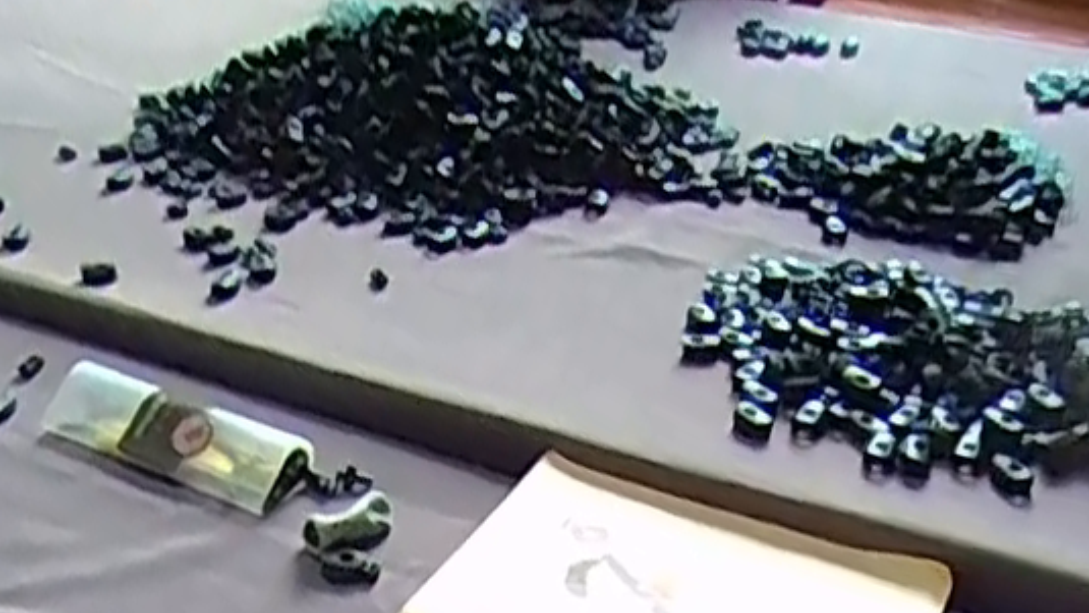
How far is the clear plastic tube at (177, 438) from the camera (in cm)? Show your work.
Opposite edges: (54, 394), (300, 484)
Actual size: about 13.6 cm
Size in the image = sqrt((300 - 54)^2 + (484 - 394)^2) = 262 px
Focal length: about 1260 px
Depth = focal length * actual size / size in the image = 1260 * 13.6 / 262 = 65.4 cm
